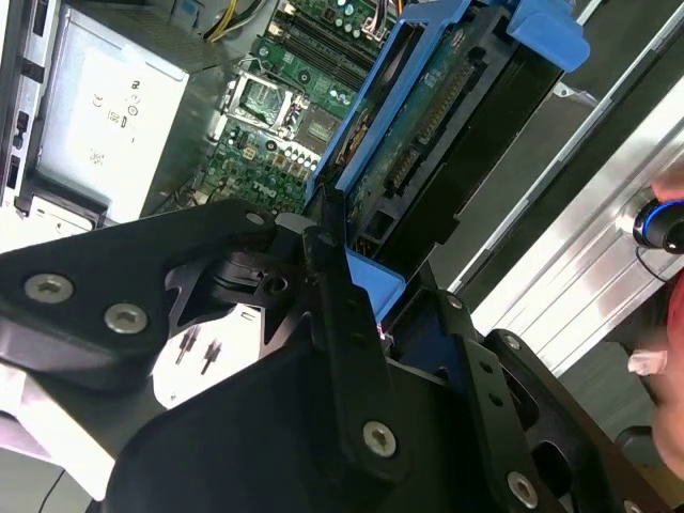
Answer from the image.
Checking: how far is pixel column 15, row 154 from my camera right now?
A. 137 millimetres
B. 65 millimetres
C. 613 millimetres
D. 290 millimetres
D.
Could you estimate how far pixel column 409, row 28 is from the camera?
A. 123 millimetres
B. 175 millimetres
B.
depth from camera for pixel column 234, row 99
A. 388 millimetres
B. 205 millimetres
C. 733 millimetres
A.
